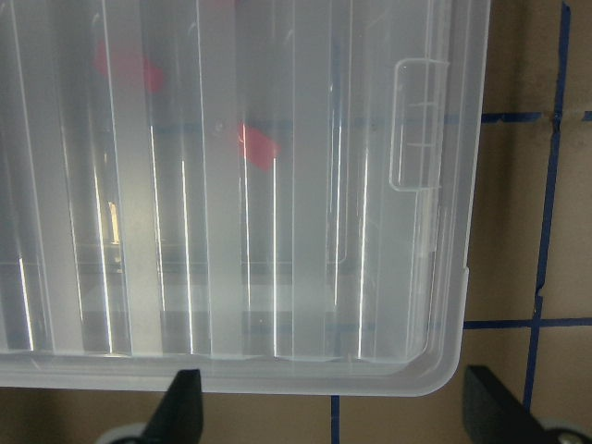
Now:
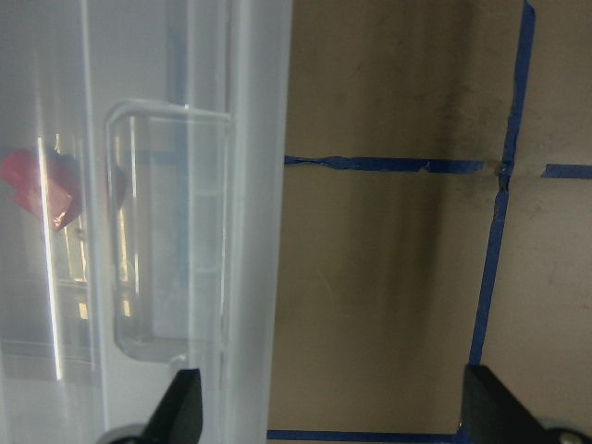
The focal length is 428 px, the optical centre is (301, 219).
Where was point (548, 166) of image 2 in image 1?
[586, 112]
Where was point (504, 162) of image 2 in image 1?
[555, 111]
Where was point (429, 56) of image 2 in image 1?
[500, 43]
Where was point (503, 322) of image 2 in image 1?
[562, 229]
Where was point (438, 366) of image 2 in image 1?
[516, 266]
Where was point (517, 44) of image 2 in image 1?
[559, 31]
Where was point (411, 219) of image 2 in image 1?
[492, 156]
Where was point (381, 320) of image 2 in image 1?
[474, 232]
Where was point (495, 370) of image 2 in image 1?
[558, 266]
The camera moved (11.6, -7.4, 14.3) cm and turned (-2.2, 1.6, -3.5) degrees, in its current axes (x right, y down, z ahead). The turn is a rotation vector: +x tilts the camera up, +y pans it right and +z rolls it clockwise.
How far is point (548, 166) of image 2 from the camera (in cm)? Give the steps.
In image 1: (586, 112)
Lens distortion: small
Without the rotation = (586, 112) rotated by (2.2, -1.6, 3.5) degrees = (578, 114)
Parallax in y = 114 − 166 = -52 px
Pixels from centre = 114 − 219 = -105 px
Depth = (focal length × move down − pixels from centre × move ahead) ÷ parallax = (428 × (-7.4) − (-105) × 14.3) ÷ (-52) = (-3167.2 − (-1501.5)) ÷ (-52) = -1665.7 ÷ (-52) = 32.0 cm
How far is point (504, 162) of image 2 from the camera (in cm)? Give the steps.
In image 1: (555, 111)
Lens distortion: small
Without the rotation = (555, 111) rotated by (2.2, -1.6, 3.5) degrees = (548, 111)
Parallax in y = 111 − 162 = -51 px
Pixels from centre = 111 − 219 = -108 px
Depth = (focal length × move down − pixels from centre × move ahead) ÷ parallax = (428 × (-7.4) − (-108) × 14.3) ÷ (-51) = (-3167.2 − (-1544.4)) ÷ (-51) = -1622.8 ÷ (-51) = 31.8 cm
